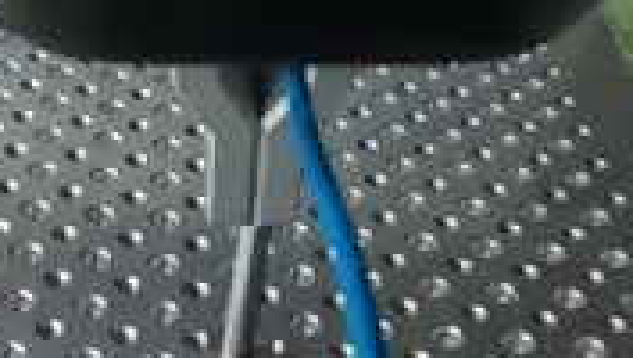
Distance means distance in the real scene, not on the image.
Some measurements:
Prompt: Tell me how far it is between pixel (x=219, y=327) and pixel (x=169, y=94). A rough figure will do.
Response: 12cm.

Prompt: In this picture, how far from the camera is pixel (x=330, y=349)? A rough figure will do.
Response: 30cm.

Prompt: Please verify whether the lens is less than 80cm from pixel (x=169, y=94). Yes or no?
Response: Yes.

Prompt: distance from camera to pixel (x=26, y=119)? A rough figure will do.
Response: 37cm.

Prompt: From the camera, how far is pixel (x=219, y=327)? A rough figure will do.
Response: 30cm.

